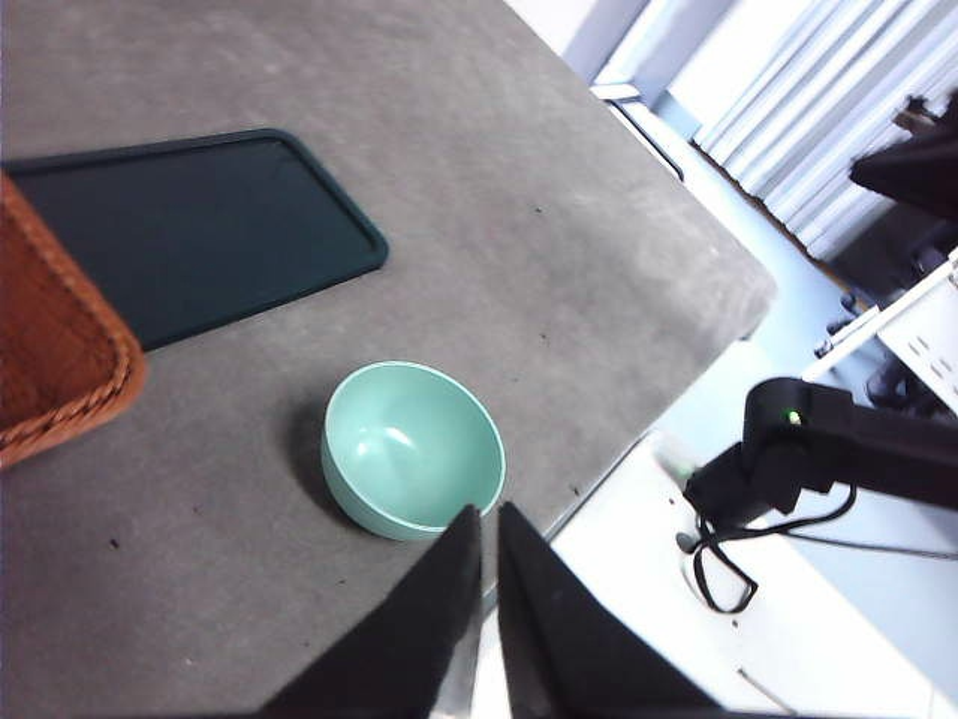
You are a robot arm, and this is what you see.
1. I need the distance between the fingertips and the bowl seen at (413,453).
13.9 inches.
